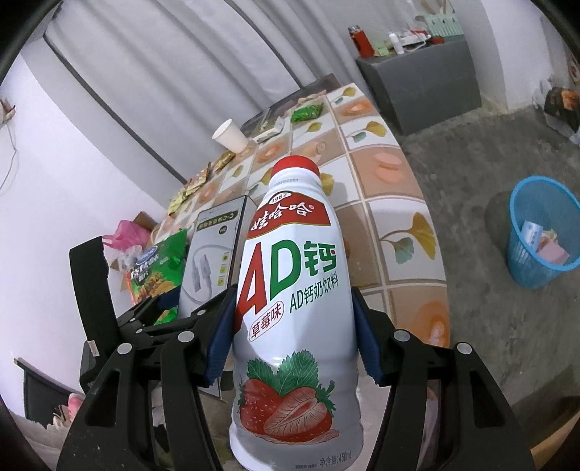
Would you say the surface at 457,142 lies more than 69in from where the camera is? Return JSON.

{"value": false}

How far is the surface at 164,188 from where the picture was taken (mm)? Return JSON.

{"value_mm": 1290}

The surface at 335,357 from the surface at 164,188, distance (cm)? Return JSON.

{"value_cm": 154.8}

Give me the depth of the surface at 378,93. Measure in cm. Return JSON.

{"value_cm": 89.2}

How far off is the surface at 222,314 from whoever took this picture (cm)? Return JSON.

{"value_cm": 8.5}

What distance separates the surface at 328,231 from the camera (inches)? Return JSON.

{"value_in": 4.2}

